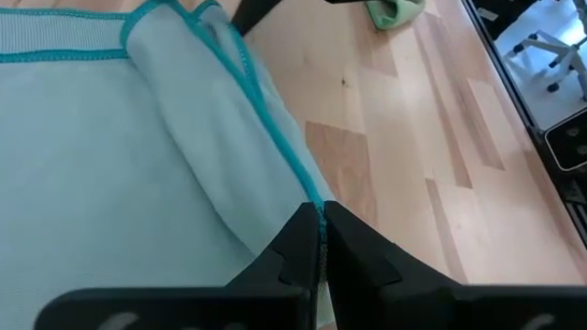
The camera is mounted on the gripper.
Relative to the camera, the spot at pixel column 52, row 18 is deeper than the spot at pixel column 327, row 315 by 29 mm.
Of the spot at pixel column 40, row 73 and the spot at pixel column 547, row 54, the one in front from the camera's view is the spot at pixel column 40, row 73.
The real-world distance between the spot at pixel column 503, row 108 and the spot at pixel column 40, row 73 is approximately 376 mm.
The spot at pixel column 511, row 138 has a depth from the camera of 318 mm.
